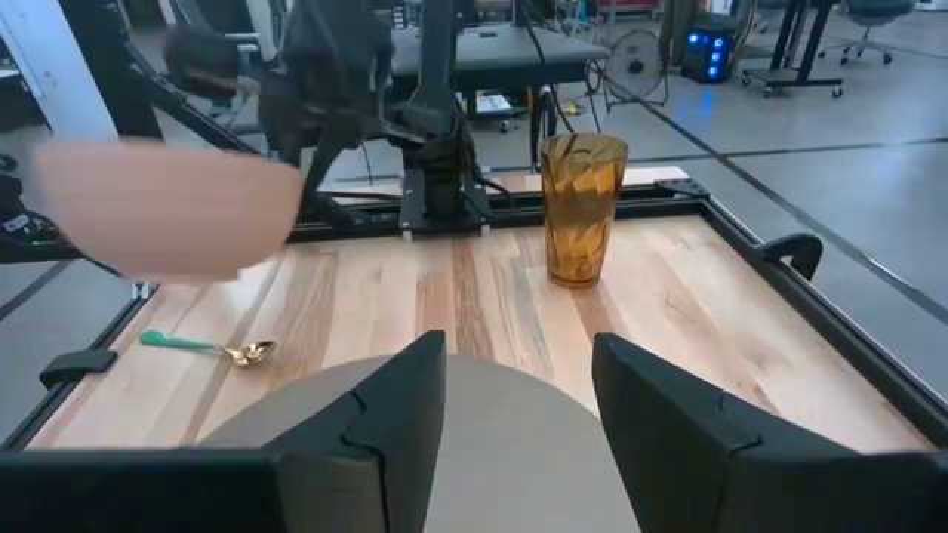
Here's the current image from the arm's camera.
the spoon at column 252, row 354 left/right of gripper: Left.
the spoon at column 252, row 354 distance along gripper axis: 30.8 cm.
